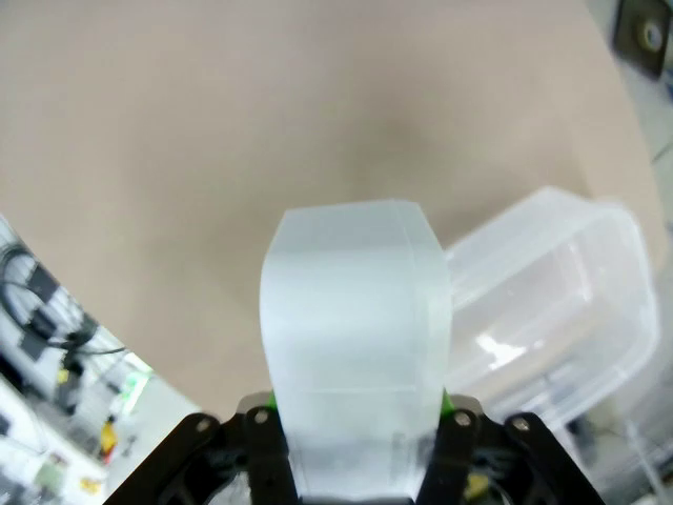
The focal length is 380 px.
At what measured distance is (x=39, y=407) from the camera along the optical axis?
636mm

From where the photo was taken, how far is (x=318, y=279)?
8.4cm

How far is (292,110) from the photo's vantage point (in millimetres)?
287

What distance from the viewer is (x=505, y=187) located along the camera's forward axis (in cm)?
31.4

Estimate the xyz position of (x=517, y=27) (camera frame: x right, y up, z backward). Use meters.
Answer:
(0.149, 0.191, -0.250)

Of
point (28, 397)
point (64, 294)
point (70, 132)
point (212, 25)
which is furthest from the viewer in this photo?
point (28, 397)

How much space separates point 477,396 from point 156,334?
1.266 feet

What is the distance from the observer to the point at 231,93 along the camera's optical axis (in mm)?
279

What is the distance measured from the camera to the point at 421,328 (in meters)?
0.08

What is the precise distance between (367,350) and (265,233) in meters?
0.26

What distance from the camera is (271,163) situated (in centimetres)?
30.6

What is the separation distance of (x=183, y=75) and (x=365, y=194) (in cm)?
18.4

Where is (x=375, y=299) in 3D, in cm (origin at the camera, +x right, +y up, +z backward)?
(0.8, -0.8, -8.2)

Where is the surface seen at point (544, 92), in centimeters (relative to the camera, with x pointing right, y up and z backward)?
(17.8, 14.4, -27.3)

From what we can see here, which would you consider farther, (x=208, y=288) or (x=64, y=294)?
(x=64, y=294)

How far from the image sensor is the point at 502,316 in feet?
1.24

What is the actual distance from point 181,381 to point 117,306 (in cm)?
12.0

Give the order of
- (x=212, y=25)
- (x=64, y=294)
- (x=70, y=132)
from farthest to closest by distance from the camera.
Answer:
1. (x=64, y=294)
2. (x=70, y=132)
3. (x=212, y=25)

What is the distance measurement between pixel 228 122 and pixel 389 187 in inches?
5.68

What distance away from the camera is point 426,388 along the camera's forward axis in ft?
0.30

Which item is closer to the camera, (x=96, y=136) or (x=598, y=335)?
(x=96, y=136)

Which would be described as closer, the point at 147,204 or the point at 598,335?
the point at 147,204

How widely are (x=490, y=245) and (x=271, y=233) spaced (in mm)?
185
